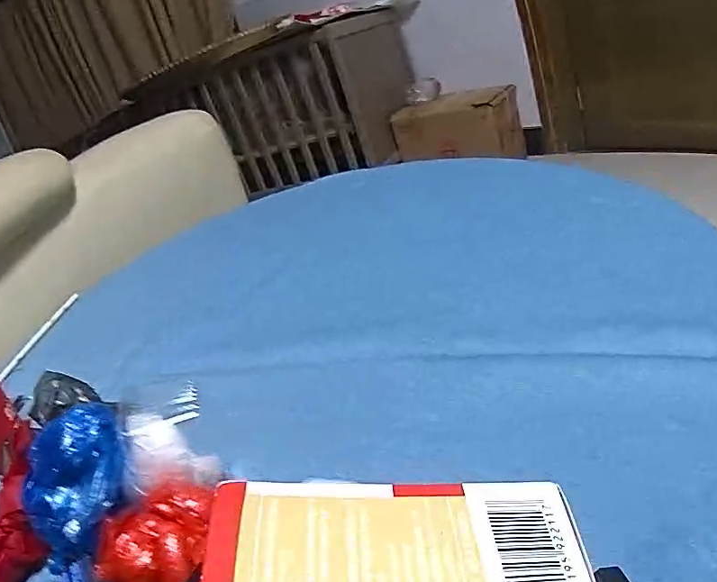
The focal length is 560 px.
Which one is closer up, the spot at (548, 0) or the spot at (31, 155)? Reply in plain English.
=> Of the spot at (548, 0) and the spot at (31, 155), nearest the camera position is the spot at (31, 155).
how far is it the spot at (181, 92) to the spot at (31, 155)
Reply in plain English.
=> The spot at (181, 92) and the spot at (31, 155) are 70.2 inches apart.
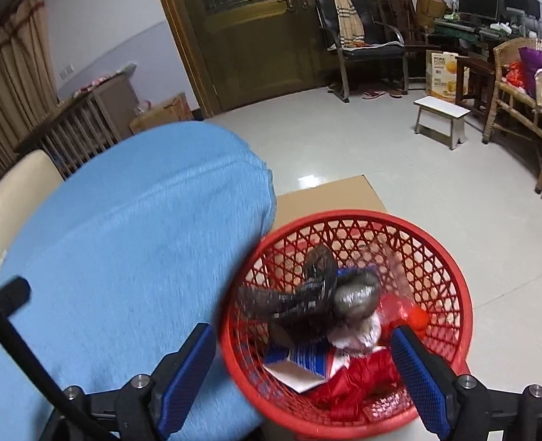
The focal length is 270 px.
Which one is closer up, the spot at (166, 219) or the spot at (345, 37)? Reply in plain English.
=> Of the spot at (166, 219) and the spot at (345, 37), nearest the camera position is the spot at (166, 219).
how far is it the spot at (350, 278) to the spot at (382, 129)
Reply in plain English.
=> The spot at (350, 278) and the spot at (382, 129) are 64.7 inches apart.
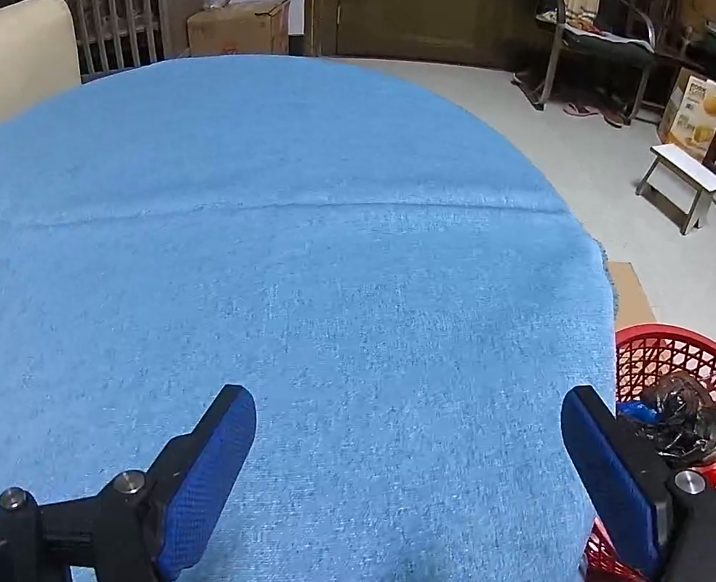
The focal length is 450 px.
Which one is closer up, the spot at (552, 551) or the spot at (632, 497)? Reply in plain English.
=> Of the spot at (552, 551) and the spot at (632, 497), nearest the camera position is the spot at (632, 497).
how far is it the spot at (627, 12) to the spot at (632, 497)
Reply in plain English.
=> The spot at (627, 12) and the spot at (632, 497) are 115.3 inches apart.
